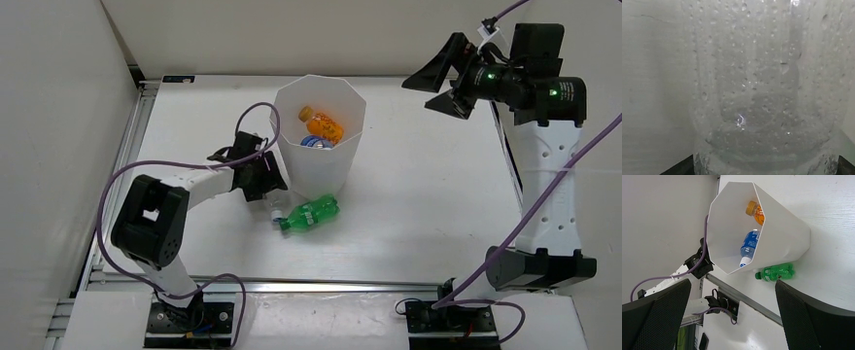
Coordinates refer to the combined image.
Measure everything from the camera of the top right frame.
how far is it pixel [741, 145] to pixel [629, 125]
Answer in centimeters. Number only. 5.5
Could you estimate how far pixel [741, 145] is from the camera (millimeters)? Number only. 113
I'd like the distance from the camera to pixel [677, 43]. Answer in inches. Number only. 5.1
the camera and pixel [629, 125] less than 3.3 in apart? no
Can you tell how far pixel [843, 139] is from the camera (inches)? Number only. 7.0
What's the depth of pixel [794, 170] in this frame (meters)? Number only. 0.111
